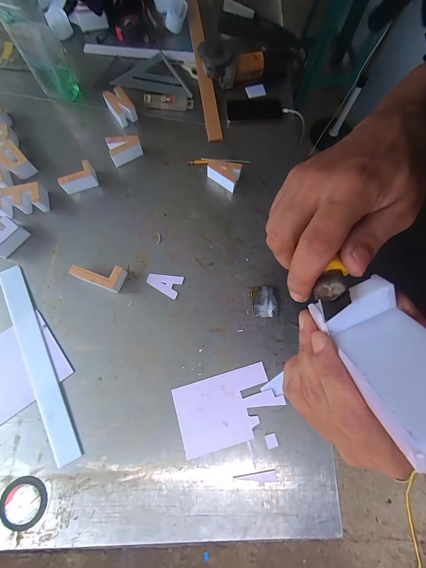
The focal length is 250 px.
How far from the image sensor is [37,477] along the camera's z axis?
49.9cm

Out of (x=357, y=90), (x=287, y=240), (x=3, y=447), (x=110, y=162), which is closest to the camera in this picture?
(x=287, y=240)

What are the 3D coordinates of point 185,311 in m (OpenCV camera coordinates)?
(-0.066, 0.065, 0.585)

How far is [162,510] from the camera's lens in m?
0.489

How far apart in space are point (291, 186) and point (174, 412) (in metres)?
0.513

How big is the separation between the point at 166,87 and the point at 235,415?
0.923 m

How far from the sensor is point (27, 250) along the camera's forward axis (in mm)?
621

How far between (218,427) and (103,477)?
0.834 ft

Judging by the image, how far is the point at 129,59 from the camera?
0.796 meters

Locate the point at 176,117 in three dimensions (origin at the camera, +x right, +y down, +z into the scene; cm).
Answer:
(-11.1, -50.0, 73.9)

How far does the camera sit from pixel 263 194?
2.162 ft

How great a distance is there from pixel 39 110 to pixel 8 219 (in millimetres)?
406

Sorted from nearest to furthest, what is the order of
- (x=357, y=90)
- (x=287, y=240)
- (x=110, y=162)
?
(x=287, y=240) → (x=110, y=162) → (x=357, y=90)

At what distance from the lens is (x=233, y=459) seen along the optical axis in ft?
1.687

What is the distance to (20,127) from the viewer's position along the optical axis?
2.325ft

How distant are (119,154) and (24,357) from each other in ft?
1.790

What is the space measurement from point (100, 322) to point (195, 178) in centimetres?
45.1

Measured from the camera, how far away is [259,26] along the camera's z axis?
30.65 inches

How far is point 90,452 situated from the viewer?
1.674ft

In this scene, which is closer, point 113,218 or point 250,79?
point 113,218

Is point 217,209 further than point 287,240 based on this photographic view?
Yes

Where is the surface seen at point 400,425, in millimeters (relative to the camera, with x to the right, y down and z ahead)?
(78, 59, 102)

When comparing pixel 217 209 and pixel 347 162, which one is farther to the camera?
pixel 217 209
